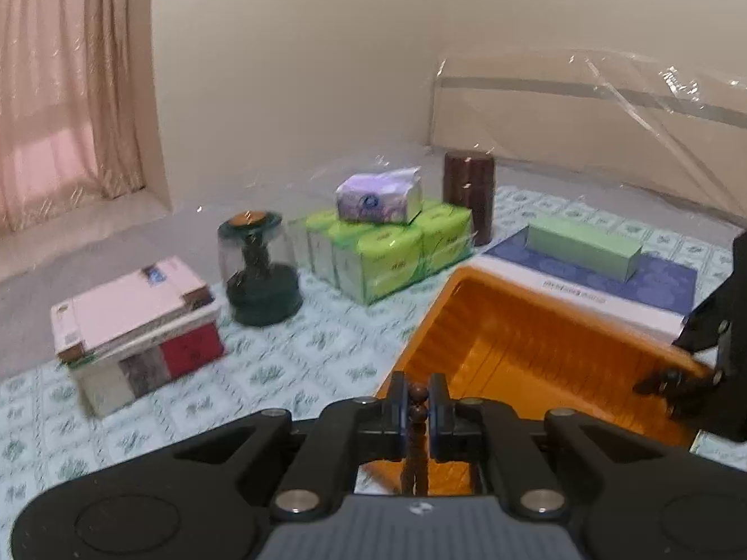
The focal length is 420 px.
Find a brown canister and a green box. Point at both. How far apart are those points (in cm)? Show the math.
Brown canister: pixel (468, 194), depth: about 81.7 cm
Green box: pixel (583, 250), depth: about 62.5 cm
Gap across the image: about 20.3 cm
Depth gap = 81.7 - 62.5 = 19.2 cm
Straight-line distance = sqrt(gap across the image^2 + depth gap^2) = sqrt(20.3^2 + 19.2^2) = 27.9 cm
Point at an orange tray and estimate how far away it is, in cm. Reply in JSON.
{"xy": [521, 339], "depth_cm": 40.0}
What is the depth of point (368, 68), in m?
1.504
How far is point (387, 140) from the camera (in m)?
1.703
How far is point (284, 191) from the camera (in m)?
1.275
